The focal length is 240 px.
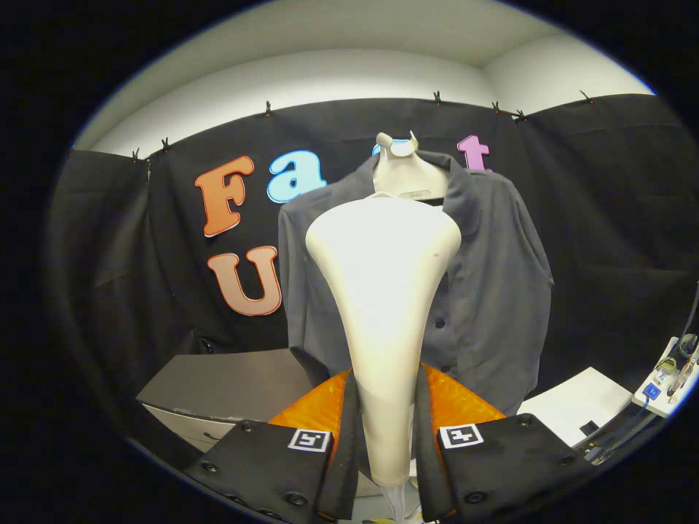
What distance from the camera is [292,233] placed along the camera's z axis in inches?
14.02

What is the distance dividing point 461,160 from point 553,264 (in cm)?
79.6

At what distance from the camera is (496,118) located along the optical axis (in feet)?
3.057

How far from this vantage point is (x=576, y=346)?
29.66 inches

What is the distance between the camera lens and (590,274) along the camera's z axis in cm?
71.3

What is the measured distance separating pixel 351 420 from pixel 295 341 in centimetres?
27.7

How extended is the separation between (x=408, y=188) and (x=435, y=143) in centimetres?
85.9

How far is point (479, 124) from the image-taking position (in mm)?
938

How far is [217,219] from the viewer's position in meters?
0.963

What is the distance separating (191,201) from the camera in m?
0.946

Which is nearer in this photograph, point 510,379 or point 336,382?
point 336,382

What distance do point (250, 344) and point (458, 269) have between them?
1.113 meters

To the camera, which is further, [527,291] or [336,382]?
[527,291]

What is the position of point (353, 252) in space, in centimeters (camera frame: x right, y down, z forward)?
(0.2, -0.6, 12.9)

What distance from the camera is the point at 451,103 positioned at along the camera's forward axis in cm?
92.2

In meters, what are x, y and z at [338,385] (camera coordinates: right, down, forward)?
(-0.008, 0.075, 0.112)

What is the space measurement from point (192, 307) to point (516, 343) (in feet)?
4.297

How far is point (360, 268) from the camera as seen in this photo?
0.414 ft

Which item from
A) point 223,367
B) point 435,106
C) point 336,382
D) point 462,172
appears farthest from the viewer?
point 435,106

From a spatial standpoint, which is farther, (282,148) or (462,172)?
(282,148)

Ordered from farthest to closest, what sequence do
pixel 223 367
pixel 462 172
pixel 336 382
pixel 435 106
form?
pixel 435 106
pixel 223 367
pixel 462 172
pixel 336 382

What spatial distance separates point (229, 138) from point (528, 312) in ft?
4.503

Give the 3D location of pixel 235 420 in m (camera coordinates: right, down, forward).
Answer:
(-0.265, 0.376, 0.355)
